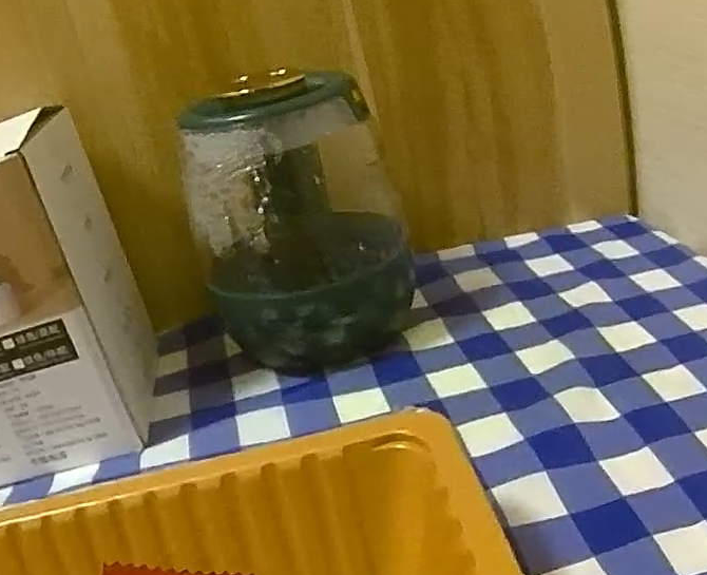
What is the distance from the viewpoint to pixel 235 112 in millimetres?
423

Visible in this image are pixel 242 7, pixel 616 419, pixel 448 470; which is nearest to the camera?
pixel 448 470

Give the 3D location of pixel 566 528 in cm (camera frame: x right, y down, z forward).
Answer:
(9.4, 9.7, 31.9)

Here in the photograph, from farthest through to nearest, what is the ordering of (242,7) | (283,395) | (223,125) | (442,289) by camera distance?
1. (442,289)
2. (242,7)
3. (283,395)
4. (223,125)

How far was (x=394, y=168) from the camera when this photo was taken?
56.9 cm

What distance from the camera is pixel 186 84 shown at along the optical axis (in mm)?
510

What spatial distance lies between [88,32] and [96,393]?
0.792 feet

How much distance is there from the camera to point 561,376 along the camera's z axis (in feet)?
1.392

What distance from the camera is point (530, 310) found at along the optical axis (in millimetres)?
499

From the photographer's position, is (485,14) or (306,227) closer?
(306,227)

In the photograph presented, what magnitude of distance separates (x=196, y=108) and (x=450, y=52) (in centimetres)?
20.1

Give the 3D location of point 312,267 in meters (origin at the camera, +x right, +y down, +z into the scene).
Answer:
(-0.022, -0.011, 0.442)

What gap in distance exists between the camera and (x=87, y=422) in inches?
16.41

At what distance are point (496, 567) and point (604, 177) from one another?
18.09 inches

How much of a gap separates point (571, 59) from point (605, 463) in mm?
340

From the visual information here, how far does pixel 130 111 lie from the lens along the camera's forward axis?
506mm

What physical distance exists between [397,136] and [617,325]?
0.204 metres

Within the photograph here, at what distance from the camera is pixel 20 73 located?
1.564ft

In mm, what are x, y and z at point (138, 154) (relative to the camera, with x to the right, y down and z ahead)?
(-140, -93, 515)

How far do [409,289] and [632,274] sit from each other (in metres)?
0.165

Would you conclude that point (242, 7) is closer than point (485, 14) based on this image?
Yes

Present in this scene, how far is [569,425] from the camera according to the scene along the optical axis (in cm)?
38.4
